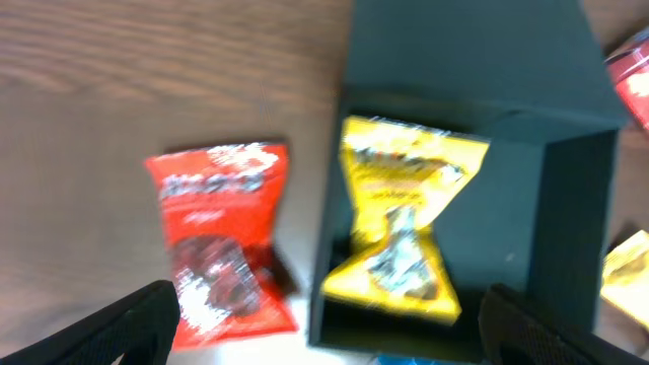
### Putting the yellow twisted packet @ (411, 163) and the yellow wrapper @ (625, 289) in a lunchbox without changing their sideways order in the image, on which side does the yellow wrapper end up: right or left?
Right

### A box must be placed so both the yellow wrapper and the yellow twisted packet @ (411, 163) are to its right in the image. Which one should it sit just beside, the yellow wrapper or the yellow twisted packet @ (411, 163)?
The yellow twisted packet

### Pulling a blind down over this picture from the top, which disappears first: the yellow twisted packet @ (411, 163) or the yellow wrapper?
The yellow twisted packet

